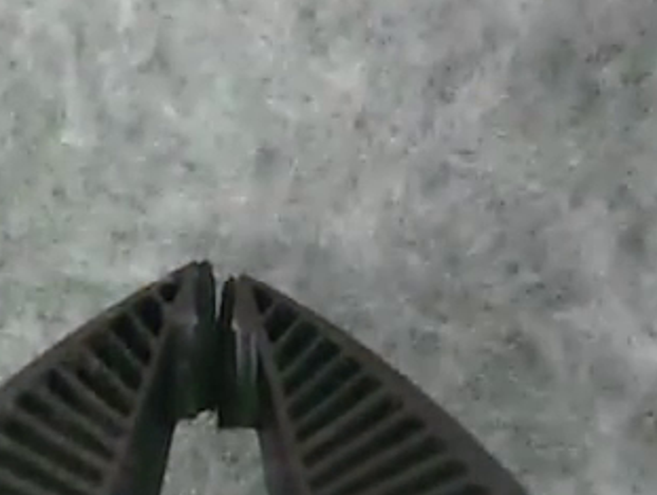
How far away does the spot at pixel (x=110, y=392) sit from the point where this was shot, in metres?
Approx. 0.106 metres
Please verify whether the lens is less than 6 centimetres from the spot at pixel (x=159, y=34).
No
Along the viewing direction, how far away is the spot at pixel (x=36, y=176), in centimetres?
Approx. 12.8 centimetres
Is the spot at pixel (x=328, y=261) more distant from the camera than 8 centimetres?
Yes
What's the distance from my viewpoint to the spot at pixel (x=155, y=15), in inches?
Approx. 5.1 inches
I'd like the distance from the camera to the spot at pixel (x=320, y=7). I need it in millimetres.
Approx. 136 millimetres
